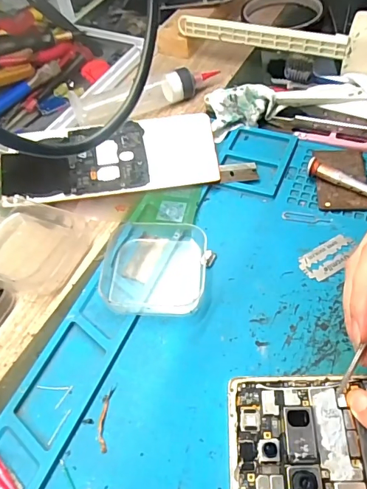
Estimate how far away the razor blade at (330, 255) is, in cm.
26.7
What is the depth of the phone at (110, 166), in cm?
31.7
